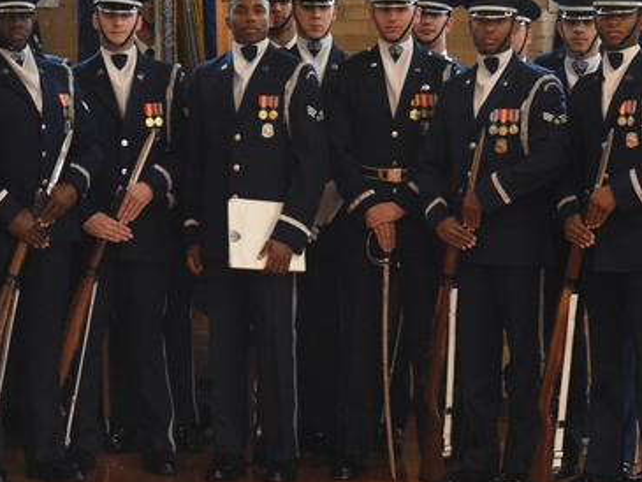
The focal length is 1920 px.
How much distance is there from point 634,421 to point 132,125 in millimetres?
2032

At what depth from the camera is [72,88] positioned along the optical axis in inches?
258

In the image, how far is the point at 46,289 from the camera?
6.50 metres

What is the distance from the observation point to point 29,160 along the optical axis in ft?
21.2

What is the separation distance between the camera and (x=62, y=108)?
6.49 metres

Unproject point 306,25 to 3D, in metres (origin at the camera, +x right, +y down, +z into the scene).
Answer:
(-0.05, -0.79, 6.99)

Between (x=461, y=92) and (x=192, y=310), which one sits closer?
(x=461, y=92)

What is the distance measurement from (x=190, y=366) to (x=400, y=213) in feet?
4.26

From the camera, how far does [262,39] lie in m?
6.65

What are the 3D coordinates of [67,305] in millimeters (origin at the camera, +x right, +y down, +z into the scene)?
(-880, 223, 6669)

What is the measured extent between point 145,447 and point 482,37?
1.88 metres

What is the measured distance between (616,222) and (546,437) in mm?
743

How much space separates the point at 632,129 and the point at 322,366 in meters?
1.60

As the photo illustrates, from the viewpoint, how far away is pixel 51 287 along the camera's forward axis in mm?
6515

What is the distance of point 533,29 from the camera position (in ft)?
28.5

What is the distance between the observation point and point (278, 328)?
21.5 ft

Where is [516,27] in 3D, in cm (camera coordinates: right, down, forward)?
(71, -77, 692)

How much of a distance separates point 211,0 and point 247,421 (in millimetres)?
1777

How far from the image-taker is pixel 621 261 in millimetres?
6215
